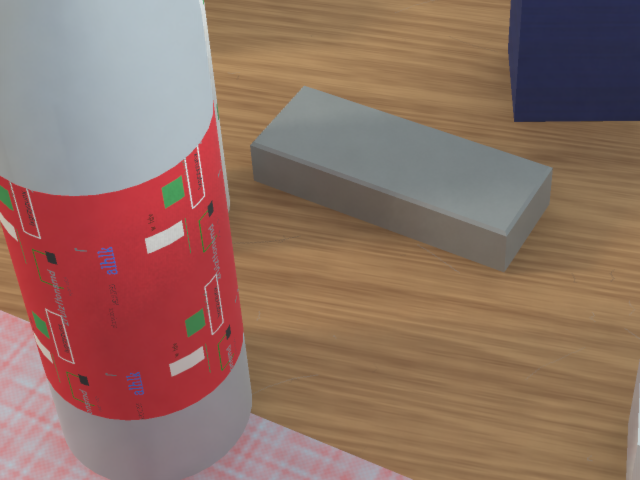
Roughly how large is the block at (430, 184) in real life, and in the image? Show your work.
True size ~ 12.9 cm
Edge pixels: (269, 125), (536, 223)
Apparent size = sqrt((536 - 269)**2 + (223 - 125)**2) = 284 px
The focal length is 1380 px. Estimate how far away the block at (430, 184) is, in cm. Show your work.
Distance = focal length * true size / apparent size = 1380 * 12.9 / 284 = 62.7 cm
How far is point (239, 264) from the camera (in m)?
0.604
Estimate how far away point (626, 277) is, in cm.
58.7
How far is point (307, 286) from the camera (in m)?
0.593
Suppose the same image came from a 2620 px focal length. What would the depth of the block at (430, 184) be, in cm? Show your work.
Distance = focal length * true size / apparent size = 2620 * 12.9 / 284 = 119.0 cm
